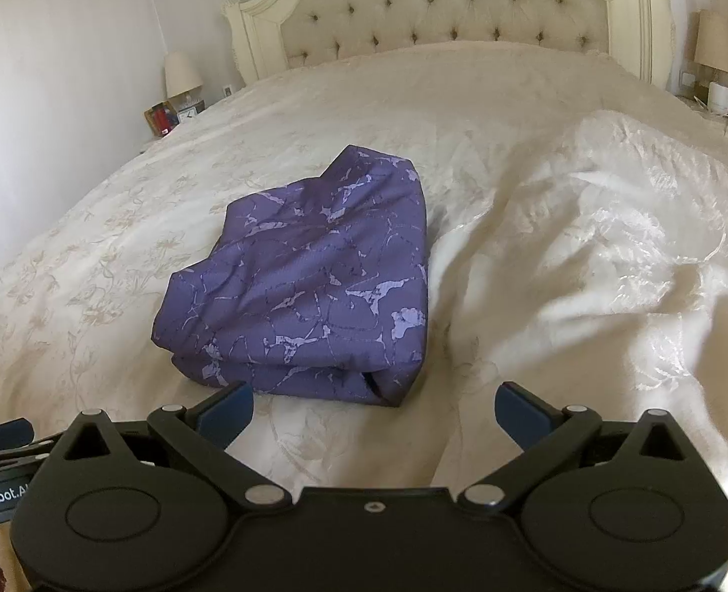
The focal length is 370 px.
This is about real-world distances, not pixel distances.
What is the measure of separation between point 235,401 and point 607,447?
10.8cm

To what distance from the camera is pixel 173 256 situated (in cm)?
45.9

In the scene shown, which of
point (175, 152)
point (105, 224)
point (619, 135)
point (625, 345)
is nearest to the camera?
point (625, 345)

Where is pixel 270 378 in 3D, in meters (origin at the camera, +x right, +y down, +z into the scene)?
(-0.066, 0.058, 0.252)

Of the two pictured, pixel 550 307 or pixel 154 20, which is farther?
pixel 154 20

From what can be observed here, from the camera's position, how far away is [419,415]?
23.8 centimetres

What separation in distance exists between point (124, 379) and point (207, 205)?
355 millimetres

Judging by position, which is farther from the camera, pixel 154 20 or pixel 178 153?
pixel 154 20

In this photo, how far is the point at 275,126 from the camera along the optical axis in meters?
0.859

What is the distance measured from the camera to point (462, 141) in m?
0.559

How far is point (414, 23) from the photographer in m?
1.126

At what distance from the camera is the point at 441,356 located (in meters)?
0.272

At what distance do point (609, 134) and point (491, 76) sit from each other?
572mm

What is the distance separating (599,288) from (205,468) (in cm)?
23.9

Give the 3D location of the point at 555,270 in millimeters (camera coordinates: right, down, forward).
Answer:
(137, -19, 241)

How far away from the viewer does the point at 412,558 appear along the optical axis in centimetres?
4.5

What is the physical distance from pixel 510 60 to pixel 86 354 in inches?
46.62

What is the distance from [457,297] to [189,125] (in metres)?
1.288

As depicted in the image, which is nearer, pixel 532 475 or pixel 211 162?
pixel 532 475

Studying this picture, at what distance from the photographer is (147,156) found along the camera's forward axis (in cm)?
98.5

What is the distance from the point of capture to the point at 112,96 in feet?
4.412

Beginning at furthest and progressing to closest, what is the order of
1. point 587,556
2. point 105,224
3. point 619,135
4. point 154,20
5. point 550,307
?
point 154,20 → point 105,224 → point 619,135 → point 550,307 → point 587,556

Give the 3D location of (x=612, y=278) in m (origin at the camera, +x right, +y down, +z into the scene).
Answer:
(0.169, -0.013, 0.213)
